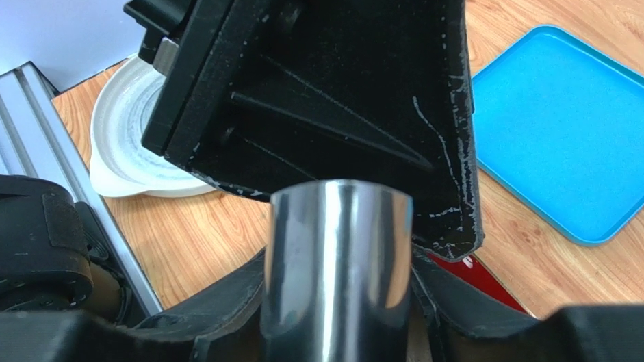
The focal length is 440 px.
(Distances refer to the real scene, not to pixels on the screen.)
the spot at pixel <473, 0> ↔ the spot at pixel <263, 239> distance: 35.6 centimetres
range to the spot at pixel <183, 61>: 7.7 centimetres
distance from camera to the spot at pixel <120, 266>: 37.3 centimetres
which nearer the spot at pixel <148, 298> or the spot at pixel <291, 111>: the spot at pixel <291, 111>
